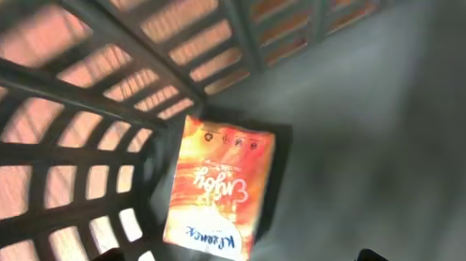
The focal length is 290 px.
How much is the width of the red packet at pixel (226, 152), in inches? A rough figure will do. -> 2
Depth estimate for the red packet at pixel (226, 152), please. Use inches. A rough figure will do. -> 6
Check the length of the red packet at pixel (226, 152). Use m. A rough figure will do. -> 0.07
